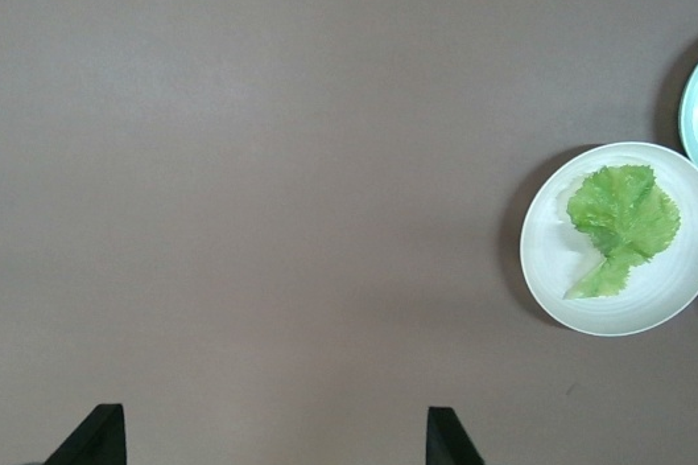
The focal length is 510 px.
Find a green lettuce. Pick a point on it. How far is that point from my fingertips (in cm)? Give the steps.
Where the fingertips would meet: pixel (275, 435), depth ≈ 16.4 cm
Green lettuce: pixel (630, 219), depth ≈ 58.5 cm
Ahead = object depth − fingertip depth = 58.5 − 16.4 = 42.1 cm
Right of the fingertips ≈ 38.2 cm
Down from the fingertips ≈ -8.8 cm
Total distance = √(ahead² + right² + down²) = √(42.1² + 38.2² + (-8.8)²) = 57.5 cm
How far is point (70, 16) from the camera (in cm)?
58.3
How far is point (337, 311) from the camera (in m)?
0.637
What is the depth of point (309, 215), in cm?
61.6
